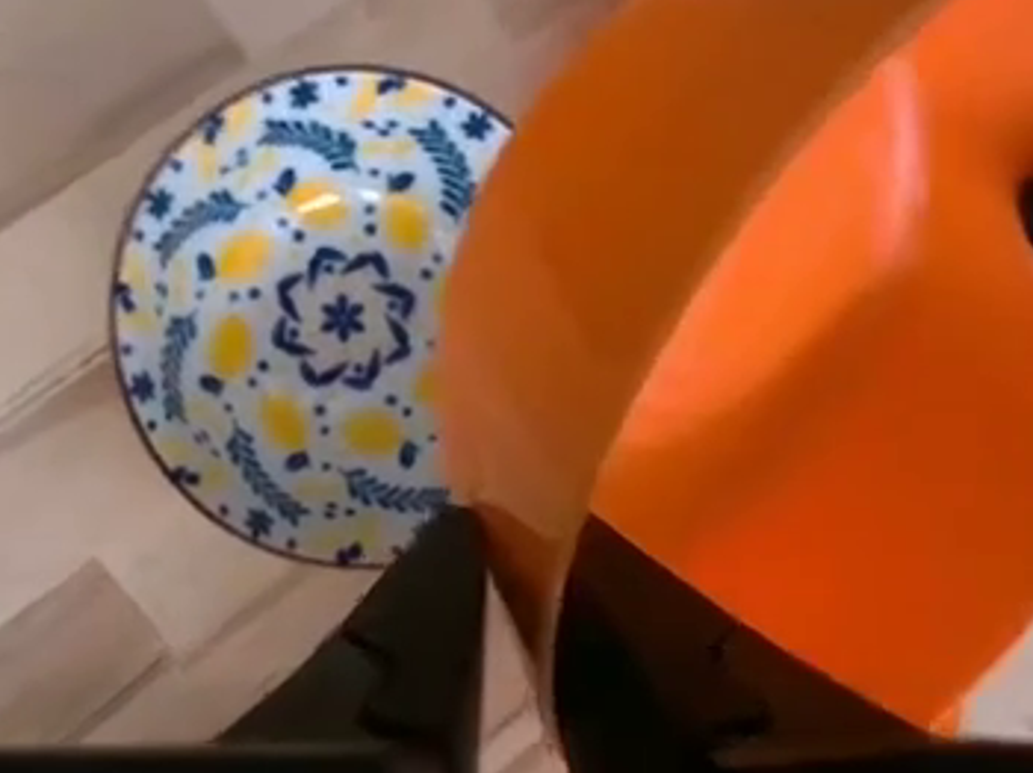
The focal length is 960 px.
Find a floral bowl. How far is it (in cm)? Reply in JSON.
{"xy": [323, 317], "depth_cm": 27.7}
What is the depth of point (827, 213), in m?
0.144
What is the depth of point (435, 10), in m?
0.291
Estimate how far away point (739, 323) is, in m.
0.143
